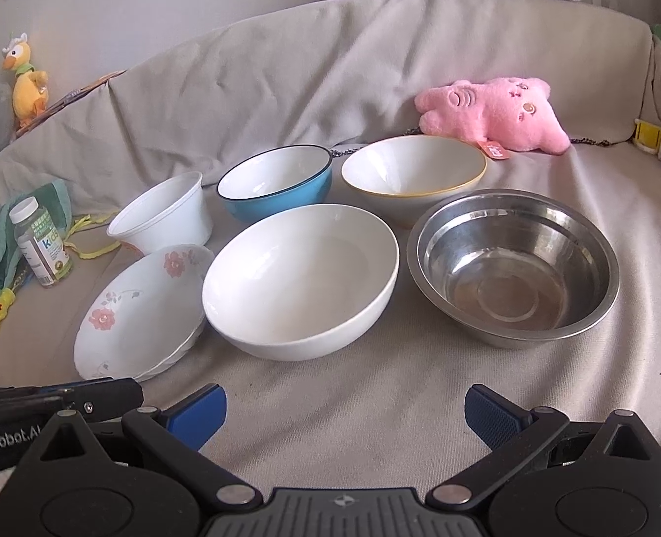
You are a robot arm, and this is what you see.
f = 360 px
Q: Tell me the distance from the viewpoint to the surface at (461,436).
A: 21.5 cm
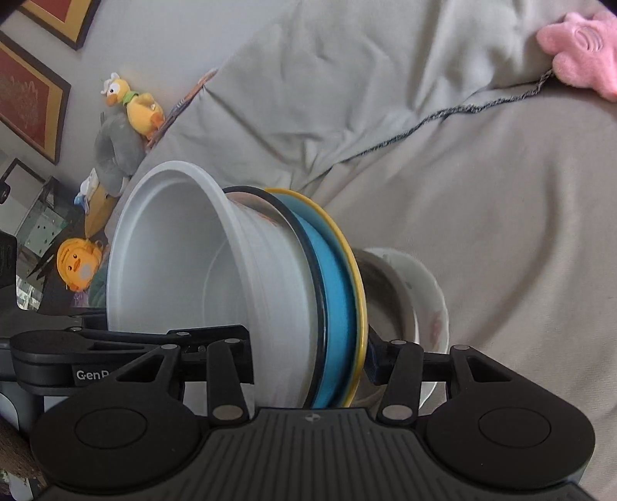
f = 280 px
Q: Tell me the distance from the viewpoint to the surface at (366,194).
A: 39.5 cm
